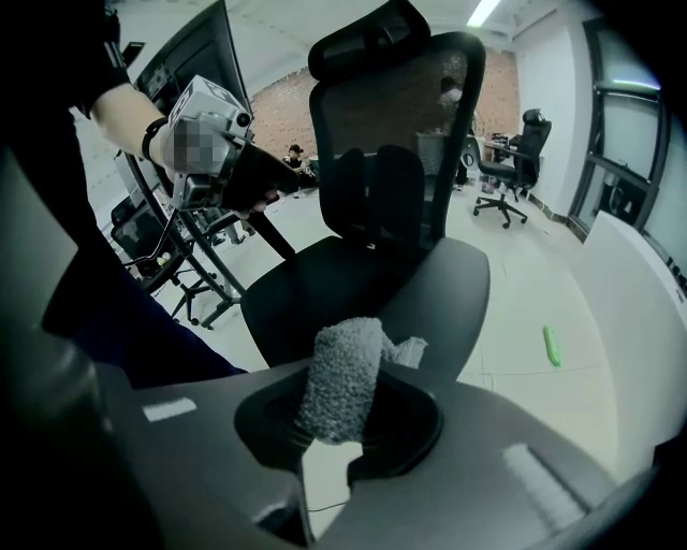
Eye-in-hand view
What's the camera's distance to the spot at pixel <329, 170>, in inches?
Approx. 19.1 inches.

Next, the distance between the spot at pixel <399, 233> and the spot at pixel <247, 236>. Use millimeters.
Approx. 2468 millimeters.

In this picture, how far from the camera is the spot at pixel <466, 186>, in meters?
Approx. 2.142 meters.

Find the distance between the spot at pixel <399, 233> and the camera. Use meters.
Approx. 0.435 meters.

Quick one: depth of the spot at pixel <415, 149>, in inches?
Approx. 11.1 inches.

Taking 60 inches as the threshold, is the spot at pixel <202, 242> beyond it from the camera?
Nope.

